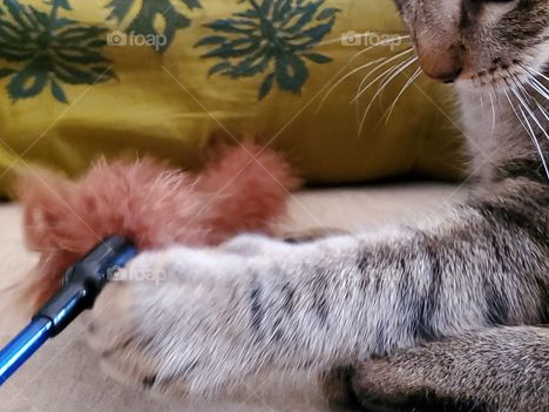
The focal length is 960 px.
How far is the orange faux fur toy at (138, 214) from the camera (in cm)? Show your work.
Edges: (22, 218), (297, 188)
Real size ~ 9.0 cm
Apparent size = sqrt((297 - 22)**2 + (218 - 188)**2) = 277 px
Depth = focal length * real size / apparent size = 960 * 9.0 / 277 = 31.2 cm
